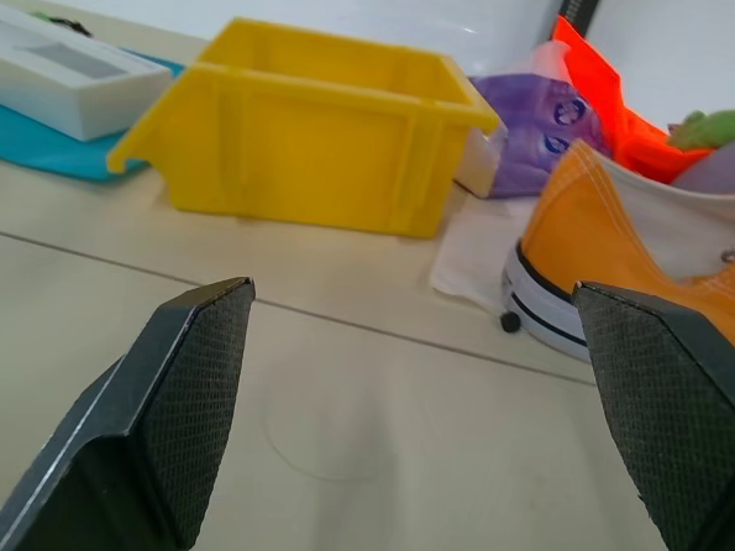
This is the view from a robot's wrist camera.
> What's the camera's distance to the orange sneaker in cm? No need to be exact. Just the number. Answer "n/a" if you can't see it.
23
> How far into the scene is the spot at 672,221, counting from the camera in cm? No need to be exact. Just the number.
24
